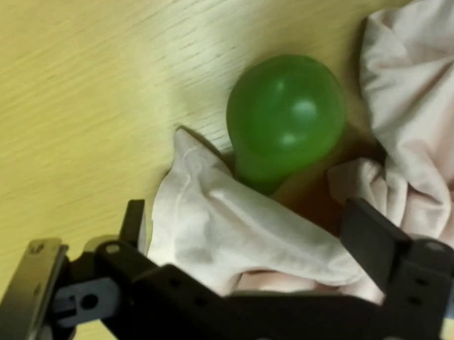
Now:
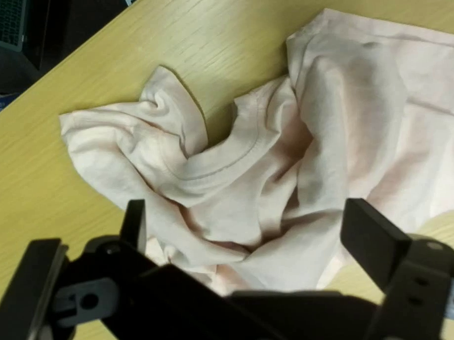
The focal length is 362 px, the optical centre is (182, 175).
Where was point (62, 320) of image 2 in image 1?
on the gripper
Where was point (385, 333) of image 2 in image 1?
on the gripper
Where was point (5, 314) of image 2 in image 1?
on the gripper
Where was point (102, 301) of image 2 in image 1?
on the gripper
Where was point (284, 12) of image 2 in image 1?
out of view
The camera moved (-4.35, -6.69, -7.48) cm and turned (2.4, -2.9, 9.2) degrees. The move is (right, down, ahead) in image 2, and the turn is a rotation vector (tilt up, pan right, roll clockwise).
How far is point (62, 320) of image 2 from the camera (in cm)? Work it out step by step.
Same point in image 1: it moves with the camera, so can't triangulate
Depth ≈ 10.9 cm
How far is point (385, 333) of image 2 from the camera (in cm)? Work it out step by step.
Same point in image 1: it moves with the camera, so can't triangulate
Depth ≈ 7.2 cm
